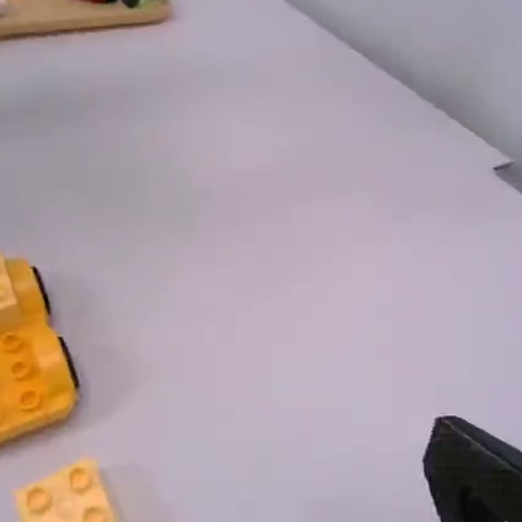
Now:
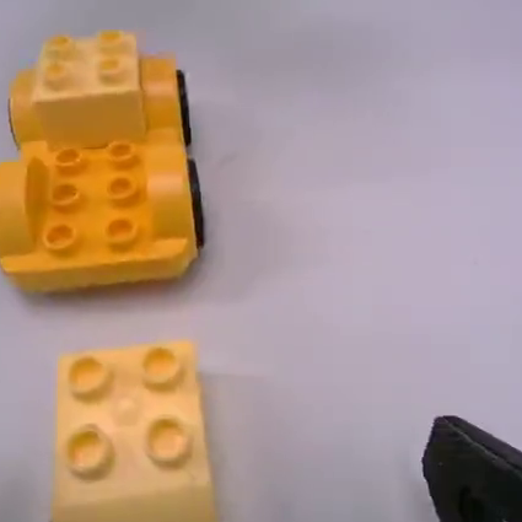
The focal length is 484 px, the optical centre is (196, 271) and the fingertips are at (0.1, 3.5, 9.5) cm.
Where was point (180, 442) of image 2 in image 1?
[101, 517]
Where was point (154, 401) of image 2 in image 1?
[81, 499]
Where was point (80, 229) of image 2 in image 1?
[2, 404]
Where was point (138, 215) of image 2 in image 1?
[36, 385]
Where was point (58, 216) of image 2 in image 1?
out of view
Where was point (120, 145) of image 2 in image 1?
[9, 336]
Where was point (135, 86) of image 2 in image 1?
[14, 299]
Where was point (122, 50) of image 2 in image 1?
out of view
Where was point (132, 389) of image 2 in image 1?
[66, 497]
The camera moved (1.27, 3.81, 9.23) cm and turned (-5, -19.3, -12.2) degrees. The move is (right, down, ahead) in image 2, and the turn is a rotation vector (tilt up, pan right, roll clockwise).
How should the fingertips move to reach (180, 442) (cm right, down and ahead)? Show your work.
Match in image 1: (101, 517)
Lens distortion: small
Without the rotation = (101, 517) rotated by (5, 19.3, 12.2) degrees = (222, 454)
Parallax in x = 222 - 180 = 42 px
Pixels from centre = 222 - 196 = 26 px
Depth = (focal length * move right - pixels from centre * move ahead) / parallax = (484 * 1.27 - 26 * 9.23) / 42 = (614.68 - 239.98) / 42 = 374.7 / 42 = 8.9 cm
Right of the camera = (x - centre x) * depth / focal length = (180 - 196) * 8.9 / 484 = -0.3 cm
Down from the camera = (y - centre y) * depth / focal length = (442 - 271) * 8.9 / 484 = 3.1 cm
Offset = (right, down, depth) - fingertips = (-0.3, 3.1, 8.9) - (0.1, 3.5, 9.5) = (-0.4, -0.4, -0.6) cm
Between the fingers? yes
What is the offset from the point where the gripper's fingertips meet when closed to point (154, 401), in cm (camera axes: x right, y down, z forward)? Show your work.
Match in image 1: (81, 499)
Lens distortion: small
Without the rotation = (81, 499) rotated by (5, 19.3, 12.2) degrees = (208, 432)
Parallax in x = 208 - 154 = 54 px
Pixels from centre = 208 - 196 = 12 px
Depth = (focal length * move right - pixels from centre * move ahead) / parallax = (484 * 1.27 - 12 * 9.23) / 54 = (614.68 - 110.76) / 54 = 503.92 / 54 = 9.3 cm
Right of the camera = (x - centre x) * depth / focal length = (154 - 196) * 9.3 / 484 = -0.8 cm
Down from the camera = (y - centre y) * depth / focal length = (401 - 271) * 9.3 / 484 = 2.5 cm
Offset = (right, down, depth) - fingertips = (-0.8, 2.5, 9.3) - (0.1, 3.5, 9.5) = (-0.9, -1.0, -0.2) cm
Between the fingers? yes
